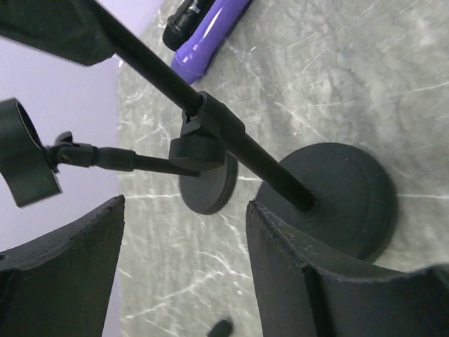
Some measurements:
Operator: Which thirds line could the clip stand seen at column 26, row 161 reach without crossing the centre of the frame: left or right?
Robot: left
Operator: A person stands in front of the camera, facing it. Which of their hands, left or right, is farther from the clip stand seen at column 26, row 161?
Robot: left
